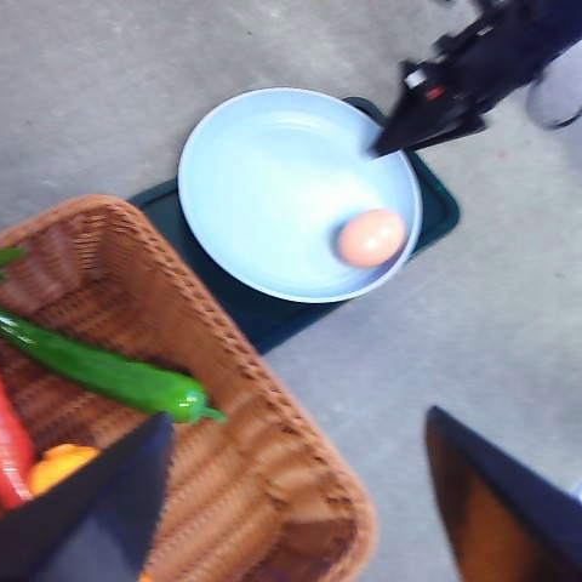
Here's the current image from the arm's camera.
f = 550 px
- How wide does the hand have to open to take the egg located at [370, 237]? Reply in plain English.
- The true width of the egg located at [370, 237] is 6.1 centimetres.
- Which is more close to camera, the basket located at [267, 423] or the egg located at [370, 237]? Reply in plain English.
- Comparing the basket located at [267, 423] and the egg located at [370, 237], the smaller distance from the camera belongs to the basket.
- the depth at the long green pepper located at [96, 370]? Reply in plain English.
- From the lens, the long green pepper located at [96, 370] is about 35.9 centimetres away.
